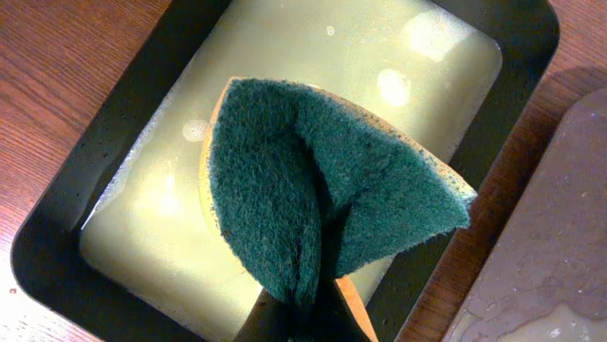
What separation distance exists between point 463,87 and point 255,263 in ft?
0.627

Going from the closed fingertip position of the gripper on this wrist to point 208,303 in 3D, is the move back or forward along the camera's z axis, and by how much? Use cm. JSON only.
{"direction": "forward", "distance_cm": 9.0}

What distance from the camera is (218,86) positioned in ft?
0.641

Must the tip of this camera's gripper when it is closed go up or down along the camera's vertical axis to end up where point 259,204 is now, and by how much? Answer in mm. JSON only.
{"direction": "up", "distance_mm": 26}

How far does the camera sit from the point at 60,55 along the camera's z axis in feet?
0.648

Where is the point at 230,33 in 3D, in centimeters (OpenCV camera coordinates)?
(-4.8, -8.9, 19.9)

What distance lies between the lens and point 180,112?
193 mm

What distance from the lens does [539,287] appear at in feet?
0.646

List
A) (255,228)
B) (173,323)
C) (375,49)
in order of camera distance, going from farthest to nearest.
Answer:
1. (375,49)
2. (173,323)
3. (255,228)

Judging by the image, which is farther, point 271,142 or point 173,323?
point 173,323

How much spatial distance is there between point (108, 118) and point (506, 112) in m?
0.219

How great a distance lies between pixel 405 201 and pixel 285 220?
1.15 inches

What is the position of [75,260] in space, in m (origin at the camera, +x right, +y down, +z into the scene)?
(-0.134, 0.052, 0.178)

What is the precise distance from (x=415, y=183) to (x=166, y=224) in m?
0.162

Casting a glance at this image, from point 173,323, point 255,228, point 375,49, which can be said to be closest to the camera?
point 255,228

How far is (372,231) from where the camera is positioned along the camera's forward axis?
7.5 cm

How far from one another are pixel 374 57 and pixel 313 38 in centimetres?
4.2

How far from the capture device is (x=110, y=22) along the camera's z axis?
20.1 centimetres

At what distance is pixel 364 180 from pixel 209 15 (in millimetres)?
166

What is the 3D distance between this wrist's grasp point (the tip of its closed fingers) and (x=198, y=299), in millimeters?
118

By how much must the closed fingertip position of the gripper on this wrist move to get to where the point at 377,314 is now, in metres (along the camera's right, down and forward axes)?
(0.043, 0.048, 0.081)

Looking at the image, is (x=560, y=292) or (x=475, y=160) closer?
(x=475, y=160)

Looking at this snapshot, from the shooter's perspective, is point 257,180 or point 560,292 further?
point 560,292

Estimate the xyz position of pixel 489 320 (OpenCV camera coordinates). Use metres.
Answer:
(0.118, 0.095, 0.194)

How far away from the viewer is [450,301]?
19.6cm

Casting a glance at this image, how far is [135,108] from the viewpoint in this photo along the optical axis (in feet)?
0.569

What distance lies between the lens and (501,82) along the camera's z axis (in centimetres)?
19.4
